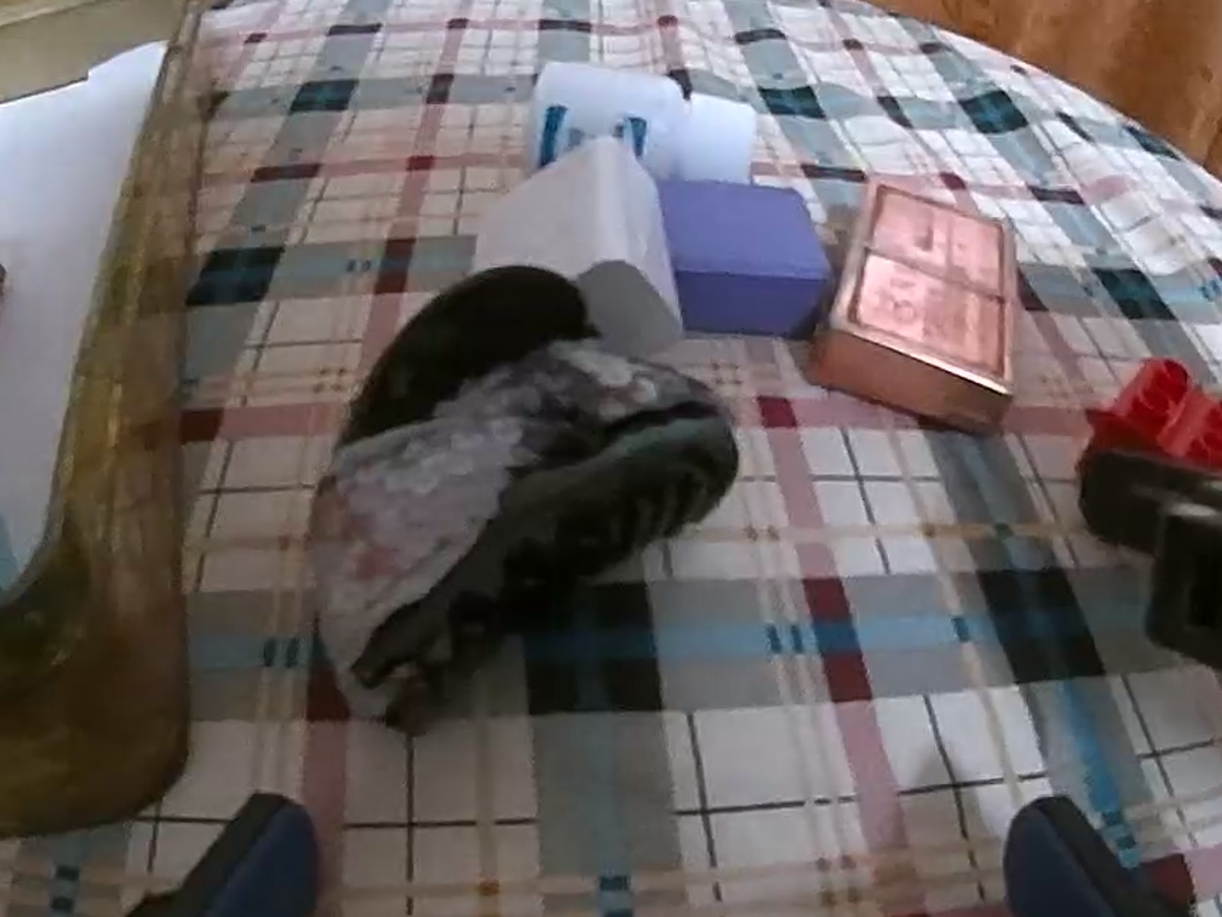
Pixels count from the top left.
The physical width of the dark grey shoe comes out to 44 mm.
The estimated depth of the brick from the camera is 159 mm.
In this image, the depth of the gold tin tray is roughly 97 mm.
